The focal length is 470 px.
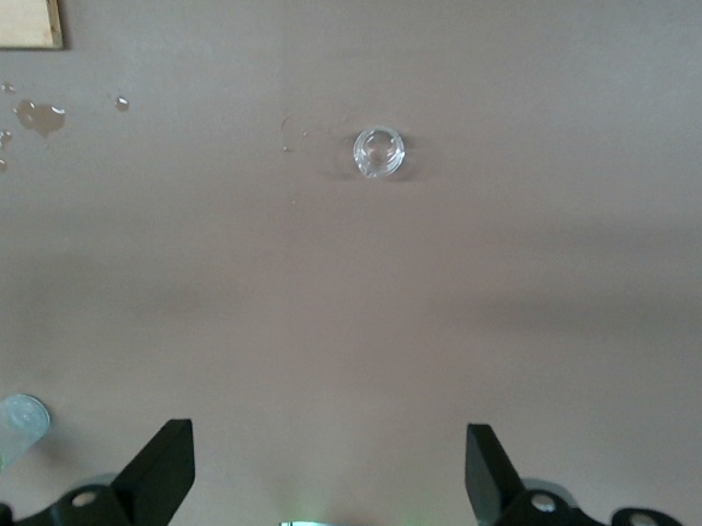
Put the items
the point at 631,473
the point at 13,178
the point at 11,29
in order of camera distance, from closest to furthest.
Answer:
1. the point at 11,29
2. the point at 13,178
3. the point at 631,473

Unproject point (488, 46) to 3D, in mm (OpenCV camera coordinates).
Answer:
(139, -220, 468)

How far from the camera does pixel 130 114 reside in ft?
1.72

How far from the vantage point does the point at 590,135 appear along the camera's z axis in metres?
0.48

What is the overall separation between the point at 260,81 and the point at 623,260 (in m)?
0.45

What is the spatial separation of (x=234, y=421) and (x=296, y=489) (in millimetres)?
137

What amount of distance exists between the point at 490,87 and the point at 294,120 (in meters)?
0.21

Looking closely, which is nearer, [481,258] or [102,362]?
[481,258]

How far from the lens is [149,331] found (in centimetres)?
60.6

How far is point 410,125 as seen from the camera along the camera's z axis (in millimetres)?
498

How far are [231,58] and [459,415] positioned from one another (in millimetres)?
506

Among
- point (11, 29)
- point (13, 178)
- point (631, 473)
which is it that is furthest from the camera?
point (631, 473)

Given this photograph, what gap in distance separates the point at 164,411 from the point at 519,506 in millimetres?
637

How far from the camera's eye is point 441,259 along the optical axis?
54.0 cm

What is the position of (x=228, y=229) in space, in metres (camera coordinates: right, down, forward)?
(-0.145, -0.040, 0.553)

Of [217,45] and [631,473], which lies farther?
[631,473]

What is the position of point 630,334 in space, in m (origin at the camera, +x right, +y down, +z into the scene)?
(0.335, 0.085, 0.545)

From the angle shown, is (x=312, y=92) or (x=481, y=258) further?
(x=481, y=258)

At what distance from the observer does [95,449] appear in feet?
2.21

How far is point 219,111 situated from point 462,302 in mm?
352

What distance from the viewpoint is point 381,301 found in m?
0.56

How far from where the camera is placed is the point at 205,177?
0.54 m

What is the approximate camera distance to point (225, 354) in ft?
1.99
